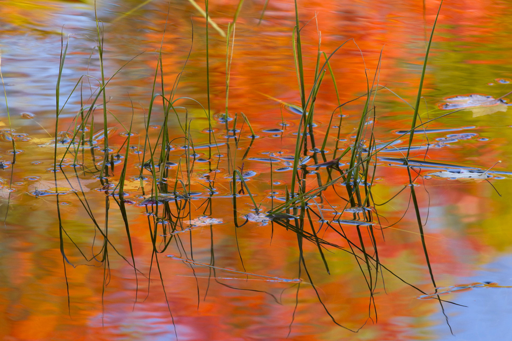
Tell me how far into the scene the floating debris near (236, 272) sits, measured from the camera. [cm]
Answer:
87.4 cm
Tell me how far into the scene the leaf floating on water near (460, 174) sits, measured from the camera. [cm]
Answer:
110.1 cm
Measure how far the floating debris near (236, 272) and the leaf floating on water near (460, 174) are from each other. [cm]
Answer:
40.7 cm
